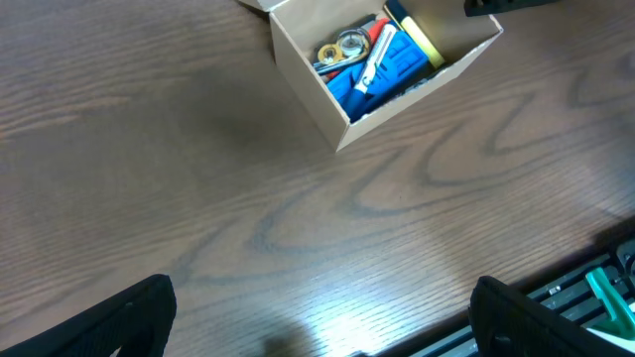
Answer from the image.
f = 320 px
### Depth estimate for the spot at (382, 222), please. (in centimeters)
Around 37.5 cm

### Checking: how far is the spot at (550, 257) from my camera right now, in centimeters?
Around 38.1 cm

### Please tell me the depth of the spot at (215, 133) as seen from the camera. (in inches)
Around 15.0 in

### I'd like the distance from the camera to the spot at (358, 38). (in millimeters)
Around 391 mm

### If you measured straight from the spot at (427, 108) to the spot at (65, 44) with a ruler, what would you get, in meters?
Around 0.451 m

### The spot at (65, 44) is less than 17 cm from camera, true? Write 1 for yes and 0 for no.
0

